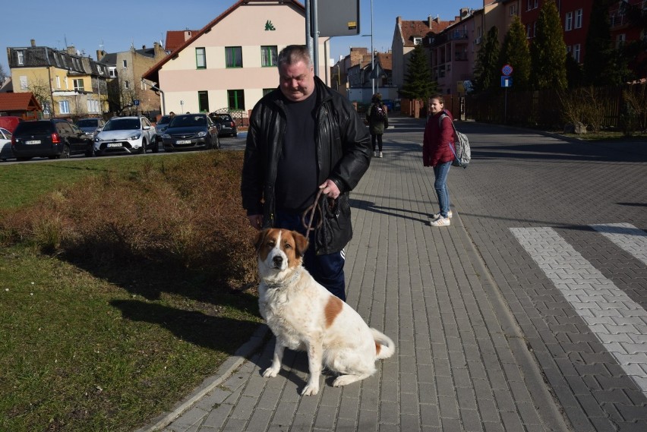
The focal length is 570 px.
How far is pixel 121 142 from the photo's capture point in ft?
76.9

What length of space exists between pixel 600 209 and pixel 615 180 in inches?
144

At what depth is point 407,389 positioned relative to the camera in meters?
4.10

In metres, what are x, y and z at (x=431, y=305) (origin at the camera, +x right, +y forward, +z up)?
(1.10, 5.85, -0.91)

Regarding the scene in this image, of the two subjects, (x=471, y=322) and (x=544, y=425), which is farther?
(x=471, y=322)

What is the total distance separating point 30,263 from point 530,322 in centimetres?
545

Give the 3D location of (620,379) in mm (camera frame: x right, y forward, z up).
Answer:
(2149, 4156, -1189)

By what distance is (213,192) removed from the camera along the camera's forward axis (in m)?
9.66

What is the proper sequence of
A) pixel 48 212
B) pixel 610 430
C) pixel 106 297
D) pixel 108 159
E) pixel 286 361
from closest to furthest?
pixel 610 430
pixel 286 361
pixel 106 297
pixel 48 212
pixel 108 159

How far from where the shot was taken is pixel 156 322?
5105mm

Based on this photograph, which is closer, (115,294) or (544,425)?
(544,425)

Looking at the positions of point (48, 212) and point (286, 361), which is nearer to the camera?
point (286, 361)

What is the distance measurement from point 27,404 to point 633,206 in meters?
10.2

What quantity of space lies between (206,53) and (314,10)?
38.9 metres

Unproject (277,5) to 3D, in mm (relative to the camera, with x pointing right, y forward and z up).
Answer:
(-3666, 45750, 16783)

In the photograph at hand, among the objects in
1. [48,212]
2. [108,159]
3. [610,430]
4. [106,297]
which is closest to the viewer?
[610,430]

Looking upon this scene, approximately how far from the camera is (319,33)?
10.9m

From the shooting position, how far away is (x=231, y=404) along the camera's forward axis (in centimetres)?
387

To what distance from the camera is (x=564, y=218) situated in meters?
9.74

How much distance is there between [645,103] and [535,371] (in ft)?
80.3

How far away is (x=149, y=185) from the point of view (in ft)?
37.2

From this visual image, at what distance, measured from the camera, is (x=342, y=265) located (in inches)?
187

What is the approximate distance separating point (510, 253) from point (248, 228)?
363 centimetres
